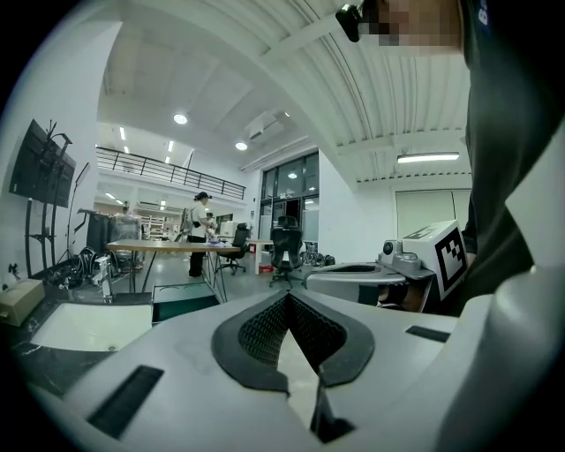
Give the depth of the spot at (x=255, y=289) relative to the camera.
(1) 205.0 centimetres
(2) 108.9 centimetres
1
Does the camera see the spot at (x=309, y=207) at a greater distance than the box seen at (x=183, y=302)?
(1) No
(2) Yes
2
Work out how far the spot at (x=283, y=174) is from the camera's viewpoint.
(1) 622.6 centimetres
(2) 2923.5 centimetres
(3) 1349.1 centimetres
1
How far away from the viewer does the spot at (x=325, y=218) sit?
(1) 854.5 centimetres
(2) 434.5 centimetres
2
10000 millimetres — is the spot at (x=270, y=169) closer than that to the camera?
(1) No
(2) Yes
2
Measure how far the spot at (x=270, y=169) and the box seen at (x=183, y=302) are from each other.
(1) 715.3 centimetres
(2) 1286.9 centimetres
1
